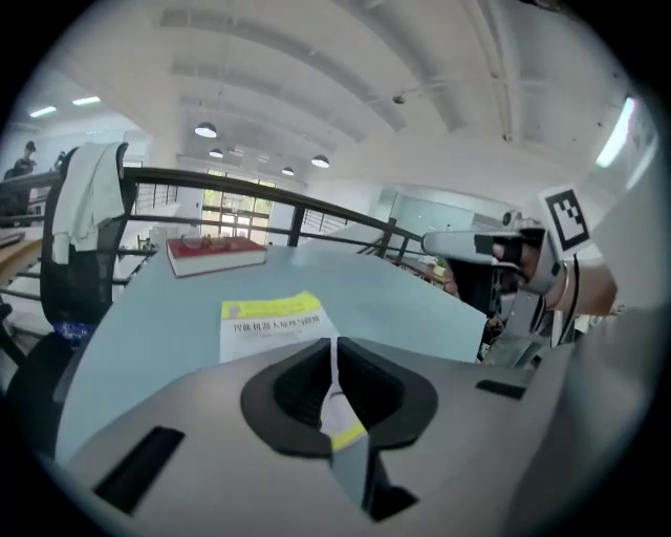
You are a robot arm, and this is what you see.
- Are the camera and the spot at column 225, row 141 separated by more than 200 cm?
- Yep
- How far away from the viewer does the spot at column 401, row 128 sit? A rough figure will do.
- Approx. 312 cm
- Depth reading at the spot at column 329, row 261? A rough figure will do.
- Approx. 71 cm
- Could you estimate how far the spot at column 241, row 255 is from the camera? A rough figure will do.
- Approx. 42 cm
